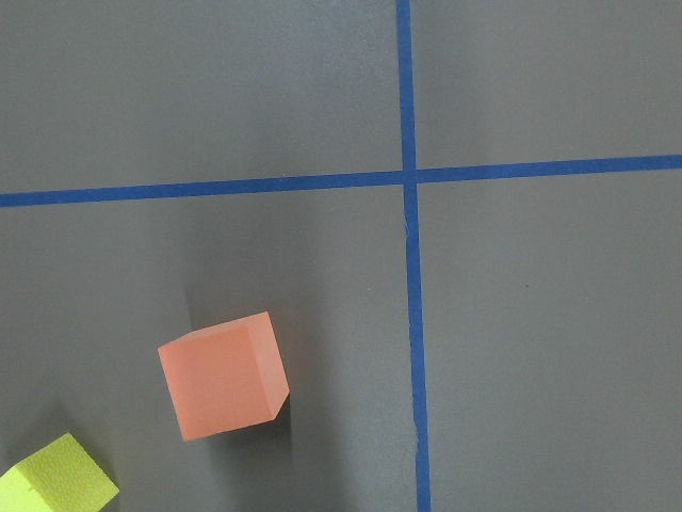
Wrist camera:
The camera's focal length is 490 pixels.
Question: What is the distance between the camera and pixel column 450, row 38, in inches?
Answer: Roughly 14.1 inches

Question: Depth reading at pixel column 156, row 482, in inches?
Answer: Roughly 14.8 inches

Question: Measure how far pixel column 652, row 25 and pixel column 419, row 122 are from each other. In inches, please.
Answer: Roughly 7.0 inches

Question: Is pixel column 646, row 365 nearer than 8 inches to the camera or not? (yes/no)
Answer: No

Question: What distance is there between pixel column 156, row 482 and pixel column 528, row 212, in inches?
Answer: Roughly 13.6 inches

Question: What depth would a depth sensor at the camera report for pixel column 419, row 122, in inches?
Answer: Roughly 14.2 inches

